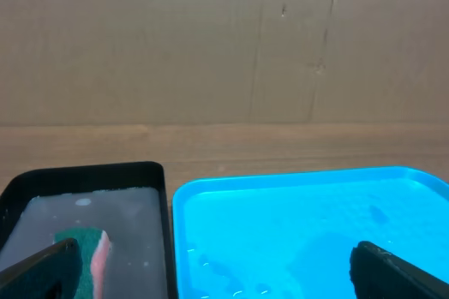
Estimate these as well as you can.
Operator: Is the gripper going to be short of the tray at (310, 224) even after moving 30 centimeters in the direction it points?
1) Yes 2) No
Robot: 2) No
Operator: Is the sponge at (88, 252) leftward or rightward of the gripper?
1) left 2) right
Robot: 1) left
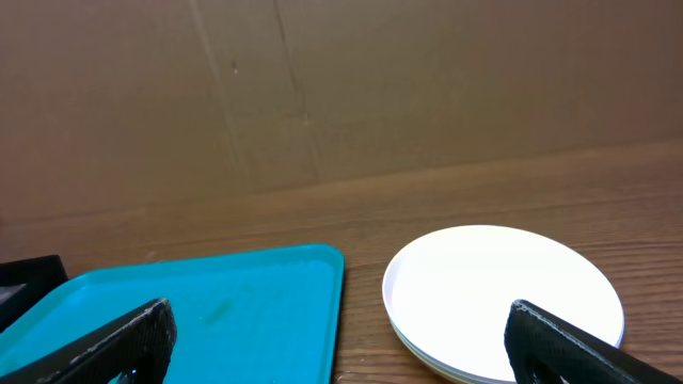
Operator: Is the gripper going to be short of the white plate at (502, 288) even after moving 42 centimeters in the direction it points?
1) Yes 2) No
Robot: 2) No
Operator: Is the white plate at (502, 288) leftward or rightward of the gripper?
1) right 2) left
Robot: 1) right
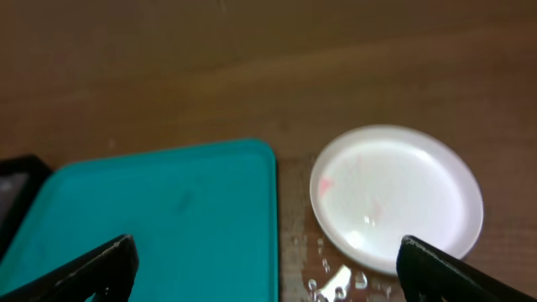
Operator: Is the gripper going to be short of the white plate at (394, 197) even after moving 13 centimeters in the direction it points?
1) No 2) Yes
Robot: 2) Yes
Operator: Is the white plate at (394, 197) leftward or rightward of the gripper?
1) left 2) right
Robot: 2) right
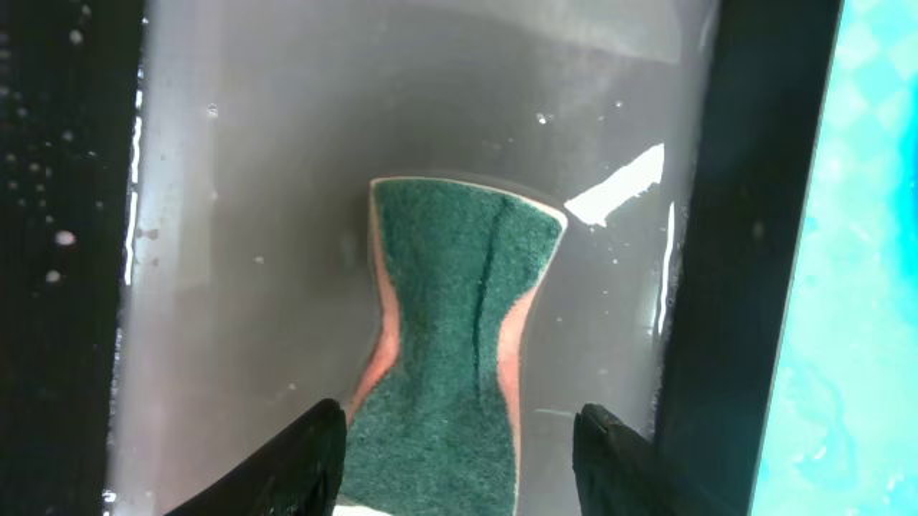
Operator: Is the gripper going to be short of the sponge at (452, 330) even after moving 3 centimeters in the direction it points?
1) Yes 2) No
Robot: 2) No
